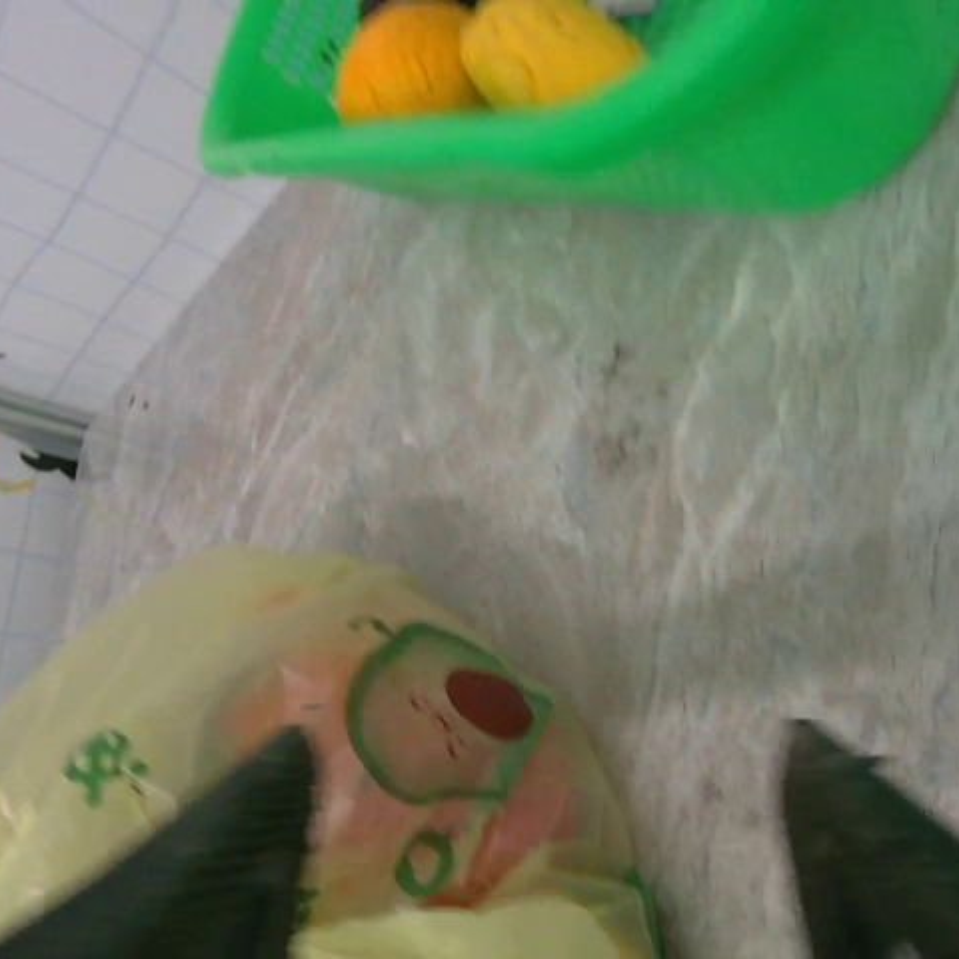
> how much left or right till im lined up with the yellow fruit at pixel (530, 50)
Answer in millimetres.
5 mm to the left
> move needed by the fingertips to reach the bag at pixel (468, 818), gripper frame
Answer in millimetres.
18 mm to the left / 83 mm down / 63 mm forward
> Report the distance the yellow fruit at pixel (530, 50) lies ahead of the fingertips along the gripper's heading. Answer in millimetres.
roughly 227 mm
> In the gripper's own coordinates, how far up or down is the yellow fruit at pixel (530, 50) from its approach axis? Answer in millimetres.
88 mm up
